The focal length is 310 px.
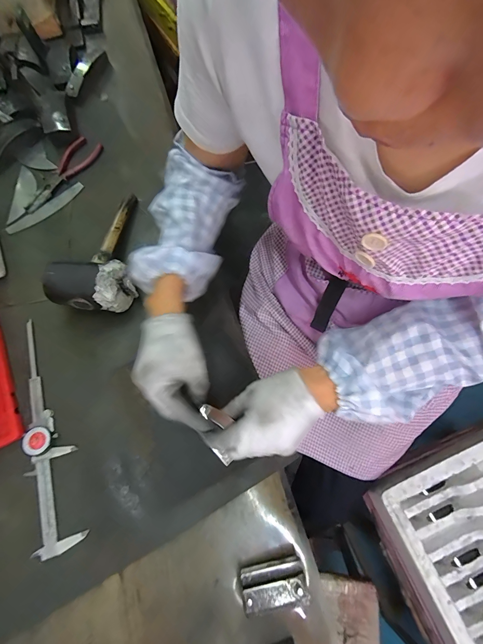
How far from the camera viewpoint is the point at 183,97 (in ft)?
1.034

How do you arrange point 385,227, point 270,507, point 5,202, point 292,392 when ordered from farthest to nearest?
point 5,202 → point 270,507 → point 292,392 → point 385,227

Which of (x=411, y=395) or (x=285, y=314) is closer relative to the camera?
(x=411, y=395)

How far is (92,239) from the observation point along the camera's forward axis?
580 millimetres

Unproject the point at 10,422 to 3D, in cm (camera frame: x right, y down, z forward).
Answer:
(-32.6, 14.1, 43.4)

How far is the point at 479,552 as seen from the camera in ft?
1.667

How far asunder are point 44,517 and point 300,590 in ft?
1.072

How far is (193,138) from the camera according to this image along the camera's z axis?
0.349 meters

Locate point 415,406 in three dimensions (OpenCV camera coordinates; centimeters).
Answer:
(19.8, 9.6, 34.9)

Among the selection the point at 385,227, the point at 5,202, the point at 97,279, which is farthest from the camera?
the point at 5,202

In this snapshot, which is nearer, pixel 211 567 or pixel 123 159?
pixel 211 567

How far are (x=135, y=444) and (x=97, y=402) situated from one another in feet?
0.274

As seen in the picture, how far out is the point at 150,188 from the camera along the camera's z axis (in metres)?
0.638

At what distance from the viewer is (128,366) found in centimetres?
45.7

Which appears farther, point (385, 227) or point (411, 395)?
point (411, 395)

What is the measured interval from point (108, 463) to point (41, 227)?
441mm

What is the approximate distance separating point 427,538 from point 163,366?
55.3 cm

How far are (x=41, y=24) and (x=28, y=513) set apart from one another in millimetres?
1106

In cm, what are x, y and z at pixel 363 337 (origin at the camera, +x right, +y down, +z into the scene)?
(13.9, 1.8, 35.1)

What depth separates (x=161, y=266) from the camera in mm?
353

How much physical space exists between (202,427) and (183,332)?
0.346 ft

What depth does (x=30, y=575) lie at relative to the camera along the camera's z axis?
37.7cm

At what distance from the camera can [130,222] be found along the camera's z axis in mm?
557
